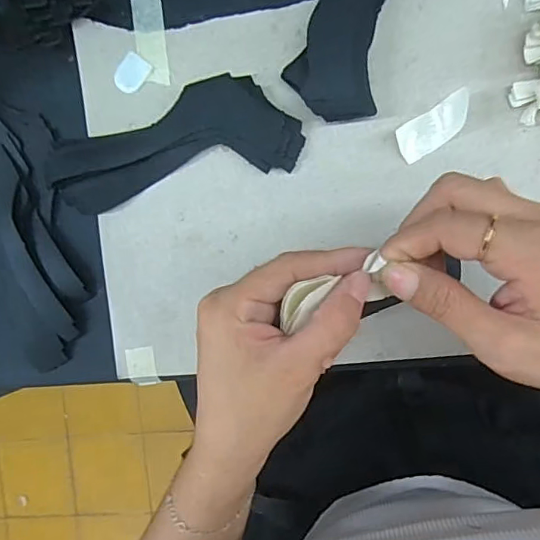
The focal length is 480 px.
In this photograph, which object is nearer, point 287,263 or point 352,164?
point 287,263

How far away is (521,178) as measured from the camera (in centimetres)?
33.9

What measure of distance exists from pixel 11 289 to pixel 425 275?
32.7 cm

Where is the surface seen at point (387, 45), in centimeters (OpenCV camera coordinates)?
(8.6, -16.3, 35.3)

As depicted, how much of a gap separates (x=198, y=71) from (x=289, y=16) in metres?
0.08

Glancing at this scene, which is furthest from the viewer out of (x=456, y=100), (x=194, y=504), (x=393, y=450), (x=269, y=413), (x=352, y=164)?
(x=393, y=450)

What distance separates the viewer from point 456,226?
7.67 inches

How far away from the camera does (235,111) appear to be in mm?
351

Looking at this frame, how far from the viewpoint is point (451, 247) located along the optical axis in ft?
0.65

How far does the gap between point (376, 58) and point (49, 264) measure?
295 mm

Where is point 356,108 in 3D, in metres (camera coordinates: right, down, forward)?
(0.060, -0.112, 0.335)

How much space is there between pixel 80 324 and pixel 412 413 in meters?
0.29

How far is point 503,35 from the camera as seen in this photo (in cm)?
33.8

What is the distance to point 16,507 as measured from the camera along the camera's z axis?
3.824ft

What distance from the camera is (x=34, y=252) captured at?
38.0 centimetres

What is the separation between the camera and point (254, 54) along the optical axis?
0.36 metres

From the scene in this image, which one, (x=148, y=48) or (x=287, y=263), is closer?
(x=287, y=263)

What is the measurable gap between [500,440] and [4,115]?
0.50 meters

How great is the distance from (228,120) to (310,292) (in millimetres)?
190

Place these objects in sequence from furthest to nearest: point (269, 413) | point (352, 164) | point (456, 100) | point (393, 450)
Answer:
point (393, 450) → point (352, 164) → point (456, 100) → point (269, 413)

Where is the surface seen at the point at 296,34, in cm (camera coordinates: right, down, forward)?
(2.0, -17.3, 35.9)

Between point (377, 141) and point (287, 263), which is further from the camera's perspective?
point (377, 141)

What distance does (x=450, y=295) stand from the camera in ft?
0.66
